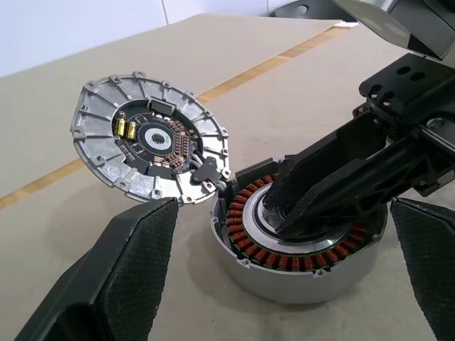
(1) Is the breadth of the round silvery lid smaller than 20 cm? Answer yes or no.
Solution: yes
(2) i need the depth for the copper-wound motor housing
Solution: 13 cm
(3) Tell me the distance from the viewpoint to the round silvery lid.
Solution: 18 cm
